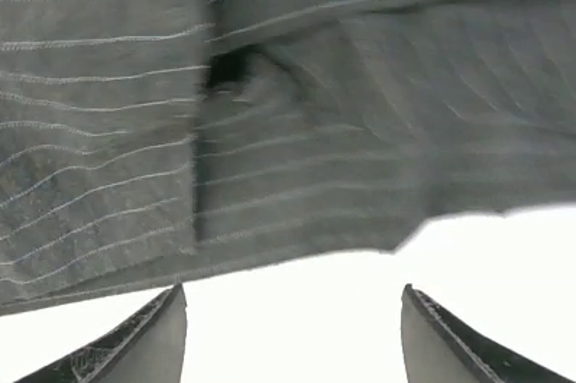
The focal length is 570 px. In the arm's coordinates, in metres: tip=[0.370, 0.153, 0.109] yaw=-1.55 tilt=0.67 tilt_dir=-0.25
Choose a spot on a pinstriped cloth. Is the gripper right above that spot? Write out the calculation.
Pinstriped cloth: at (445, 46)
Going straight down, the gripper lands at: (247, 226)
Gap right in the picture ≈ 0.077 m
Gap up in the picture ≈ 0.073 m
Picture right, in the arm's axes = (cos(yaw), sin(yaw)) = (cos(-1.55), sin(-1.55)) = (0.021, -1.000)
Picture up, in the arm's axes = (-sin(yaw), cos(yaw)) = (1.000, 0.021)
Move = gap right * picture right + gap up * picture up = 0.077 * (0.021, -1.000) + 0.073 * (1.000, 0.021) = (0.075, -0.075) m
Goal = tip + move = (0.370, 0.153) + (0.075, -0.075) = (0.445, 0.078) m
Length of the move = sqrt(0.075^2 + (-0.075)^2) = 0.106 m
Lined up (within 0.02 m)? 0.106 >= 0.02, so no
